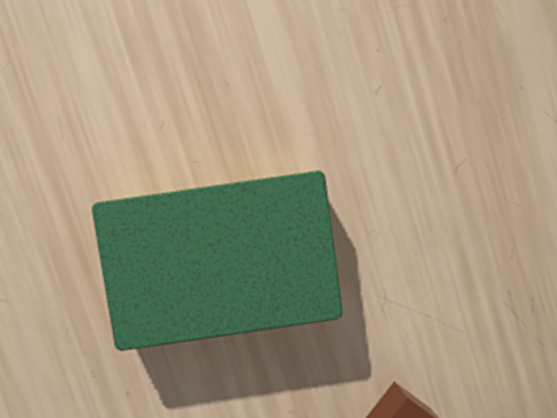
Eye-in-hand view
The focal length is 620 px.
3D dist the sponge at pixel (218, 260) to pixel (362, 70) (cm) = 11.7
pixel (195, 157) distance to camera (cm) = 30.1
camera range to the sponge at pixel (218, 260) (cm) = 27.2
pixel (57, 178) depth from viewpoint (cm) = 29.6
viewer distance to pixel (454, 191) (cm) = 31.2
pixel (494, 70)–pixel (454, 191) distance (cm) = 6.2
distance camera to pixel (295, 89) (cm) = 30.3
